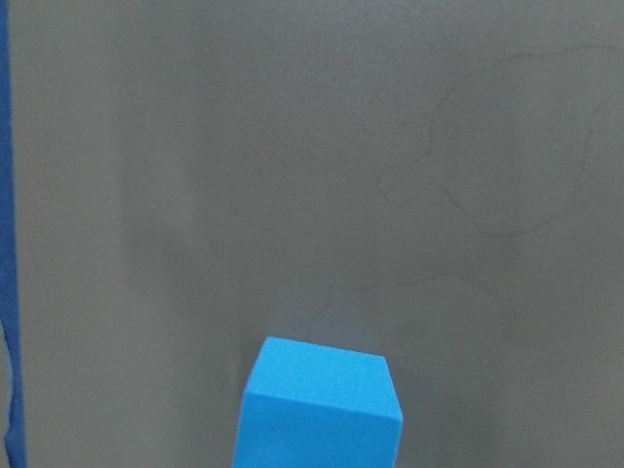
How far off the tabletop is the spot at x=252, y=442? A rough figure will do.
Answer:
~55 mm
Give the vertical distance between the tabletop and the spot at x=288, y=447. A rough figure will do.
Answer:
~55 mm
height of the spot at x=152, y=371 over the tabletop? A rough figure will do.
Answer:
~0 mm
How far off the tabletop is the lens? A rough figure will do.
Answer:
~182 mm
